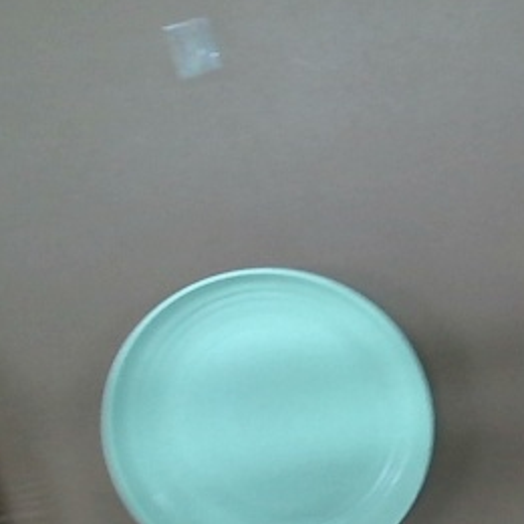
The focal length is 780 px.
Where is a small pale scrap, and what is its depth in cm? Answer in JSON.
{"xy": [194, 47], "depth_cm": 44.6}
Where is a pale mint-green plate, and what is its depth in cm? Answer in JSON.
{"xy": [269, 406], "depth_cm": 49.2}
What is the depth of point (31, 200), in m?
0.465
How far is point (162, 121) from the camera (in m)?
0.455
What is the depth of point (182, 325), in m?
0.474
